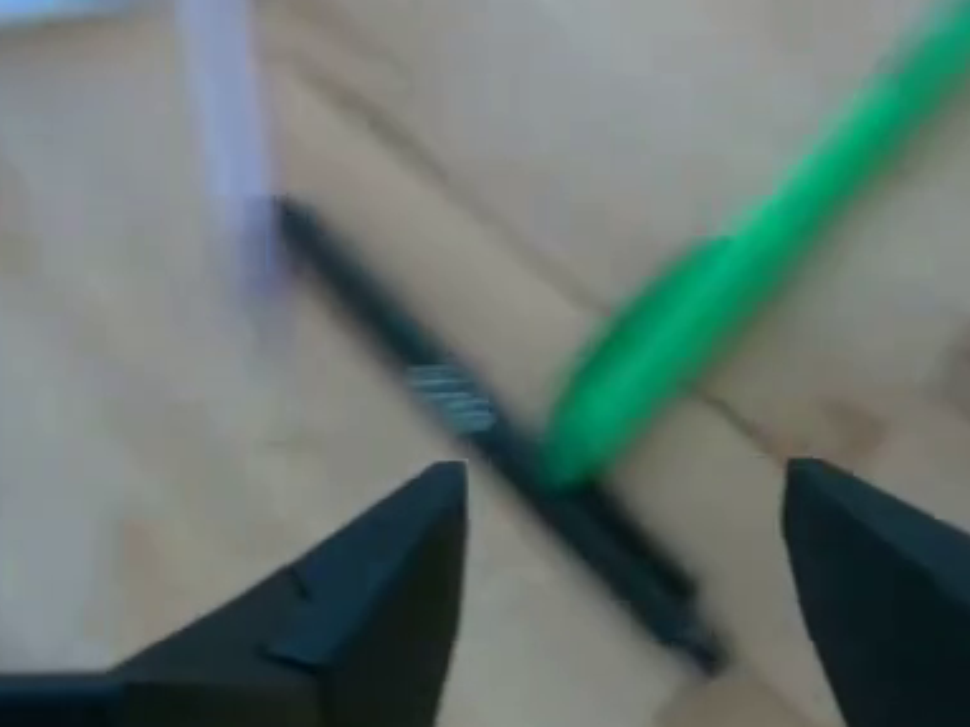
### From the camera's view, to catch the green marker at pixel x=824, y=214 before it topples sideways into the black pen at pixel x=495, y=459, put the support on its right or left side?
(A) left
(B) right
A

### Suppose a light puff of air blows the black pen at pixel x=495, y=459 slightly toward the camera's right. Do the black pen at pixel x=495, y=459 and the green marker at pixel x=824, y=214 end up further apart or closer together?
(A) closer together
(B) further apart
A

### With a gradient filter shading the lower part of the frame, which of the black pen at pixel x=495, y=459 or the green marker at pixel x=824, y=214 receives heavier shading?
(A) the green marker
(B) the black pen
B

